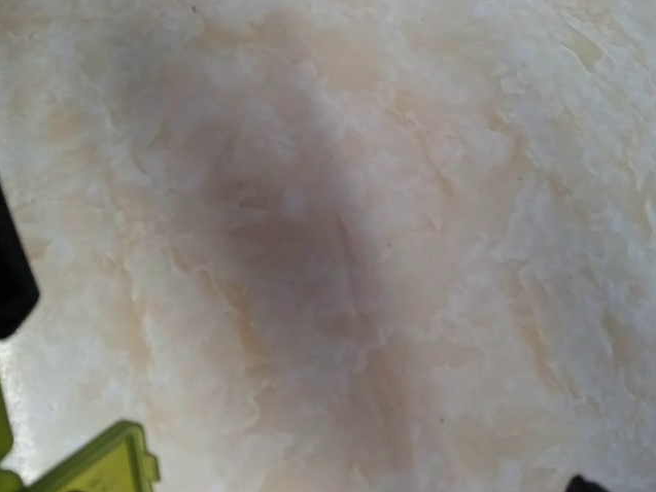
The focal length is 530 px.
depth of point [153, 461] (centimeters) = 21.7
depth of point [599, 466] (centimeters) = 24.5
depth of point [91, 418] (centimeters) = 21.8
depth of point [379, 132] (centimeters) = 28.8
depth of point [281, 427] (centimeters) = 23.0
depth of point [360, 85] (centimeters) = 29.6
